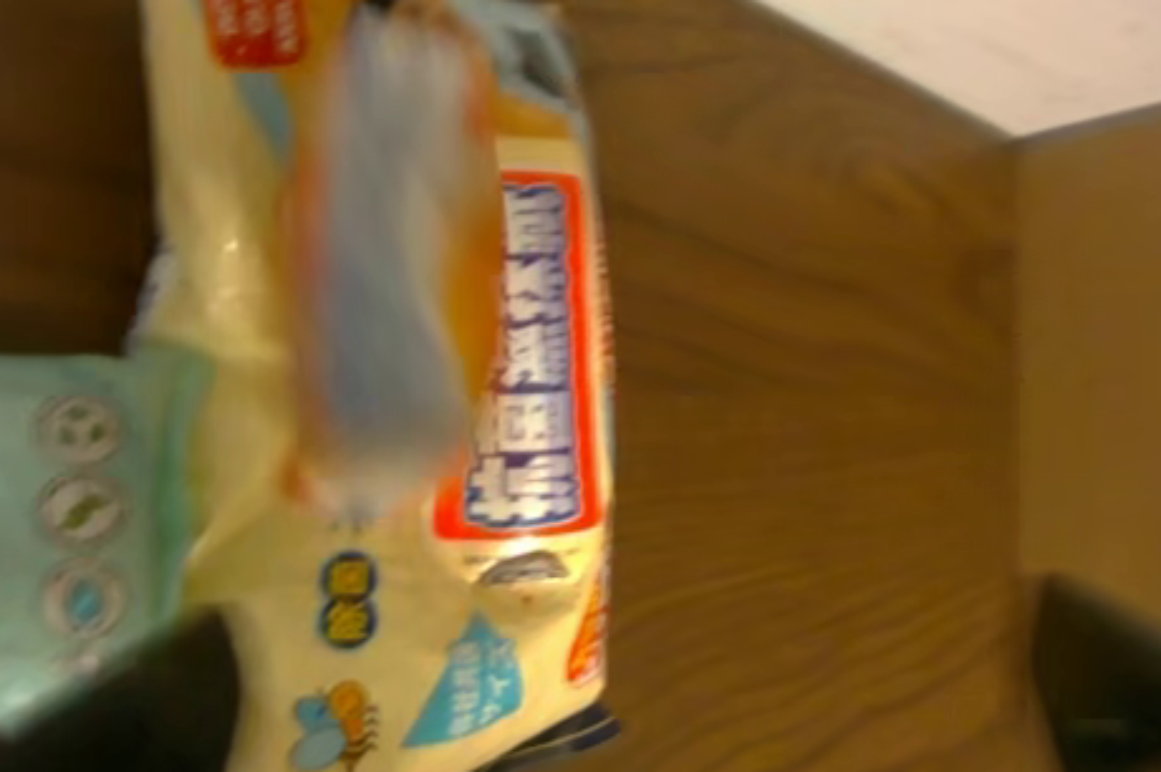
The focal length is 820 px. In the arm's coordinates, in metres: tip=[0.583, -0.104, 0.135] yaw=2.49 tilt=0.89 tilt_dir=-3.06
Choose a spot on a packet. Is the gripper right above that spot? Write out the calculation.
Packet: at (410, 589)
Where the gripper would land: (330, 585)
Gap right in the picture ~ 0.015 m
Gap up in the picture ~ -0.002 m
Picture right, in the arm's axes = (cos(yaw), sin(yaw)) = (cos(2.49), sin(2.49)) = (-0.795, 0.606)
Picture up, in the arm's axes = (-sin(yaw), cos(yaw)) = (-0.606, -0.795)
Move = gap right * picture right + gap up * picture up = 0.015 * (-0.795, 0.606) + (-0.002) * (-0.606, -0.795) = (-0.011, 0.011) m
Goal = tip + move = (0.583, -0.104) + (-0.011, 0.011) = (0.572, -0.093) m
Length of the move = sqrt((-0.011)**2 + 0.011**2) = 0.016 m
Lined up (within 0.02 m)? 0.016 < 0.02, so yes
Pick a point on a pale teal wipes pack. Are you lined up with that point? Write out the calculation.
Pale teal wipes pack: at (1, 465)
Where the gripper would land: (330, 585)
Gap right in the picture ~ -0.046 m
Gap up in the picture ~ 0.021 m
Picture right, in the arm's axes = (cos(yaw), sin(yaw)) = (cos(2.49), sin(2.49)) = (-0.795, 0.606)
Picture up, in the arm's axes = (-sin(yaw), cos(yaw)) = (-0.606, -0.795)
Move = gap right * picture right + gap up * picture up = -0.046 * (-0.795, 0.606) + 0.021 * (-0.606, -0.795) = (0.024, -0.045) m
Goal = tip + move = (0.583, -0.104) + (0.024, -0.045) = (0.607, -0.149) m
Length of the move = sqrt(0.024**2 + (-0.045)**2) = 0.051 m
Lined up (within 0.02 m)? 0.051 >= 0.02, so no
